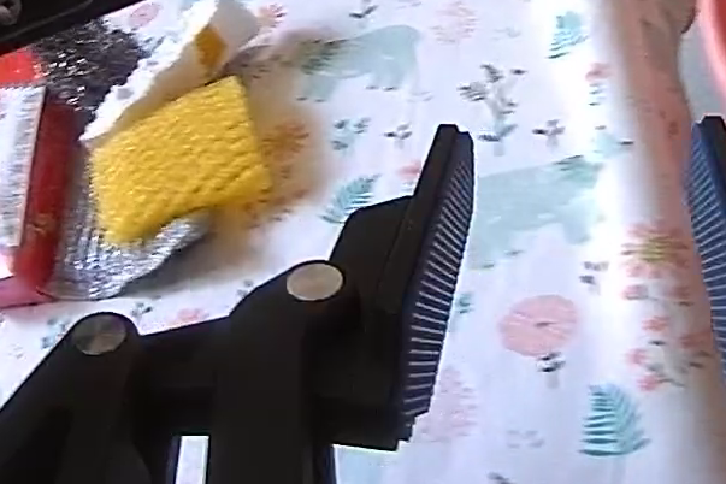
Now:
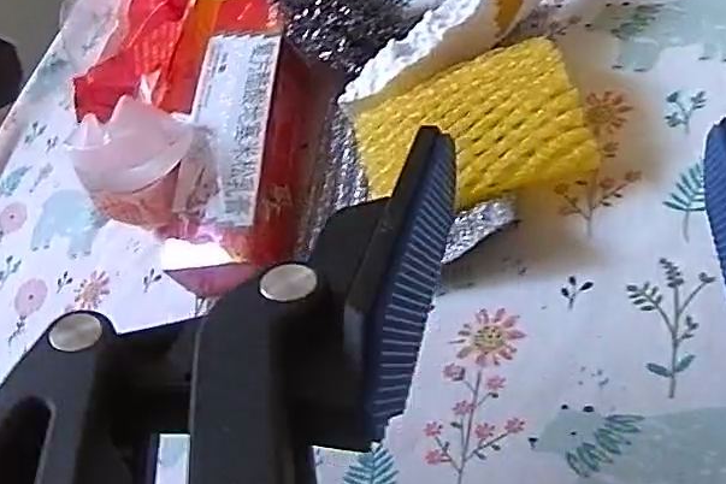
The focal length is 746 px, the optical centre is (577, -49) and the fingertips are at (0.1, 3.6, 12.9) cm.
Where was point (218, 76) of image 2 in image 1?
out of view
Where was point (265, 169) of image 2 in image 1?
[30, 199]
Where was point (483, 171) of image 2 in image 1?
[174, 194]
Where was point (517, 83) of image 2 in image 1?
[205, 118]
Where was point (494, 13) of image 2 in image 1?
[198, 58]
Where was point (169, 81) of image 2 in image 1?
out of view
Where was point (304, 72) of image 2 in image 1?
[65, 115]
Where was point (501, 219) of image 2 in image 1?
[189, 235]
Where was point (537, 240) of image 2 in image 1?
[227, 250]
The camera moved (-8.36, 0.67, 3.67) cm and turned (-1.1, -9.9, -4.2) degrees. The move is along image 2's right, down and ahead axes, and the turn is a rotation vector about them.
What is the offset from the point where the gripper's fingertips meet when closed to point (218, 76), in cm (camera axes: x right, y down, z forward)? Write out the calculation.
Match in image 1: out of view, so can't triangulate
Depth by eye ~ 27.7 cm
Right of the camera ~ -14.7 cm
Down from the camera ~ 5.1 cm
Offset = (right, down, depth) - fingertips = (-14.7, 5.1, 27.7) - (0.1, 3.6, 12.9) = (-14.8, 1.5, 14.8) cm
Between the fingers? no
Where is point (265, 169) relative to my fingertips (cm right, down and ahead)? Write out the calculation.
Match in image 1: (30, 199)
Lens distortion: too large to triangulate
Depth by eye ~ 24.3 cm
Right of the camera ~ -11.2 cm
Down from the camera ~ 7.8 cm
Offset = (right, down, depth) - fingertips = (-11.2, 7.8, 24.3) - (0.1, 3.6, 12.9) = (-11.3, 4.2, 11.4) cm
Between the fingers? no
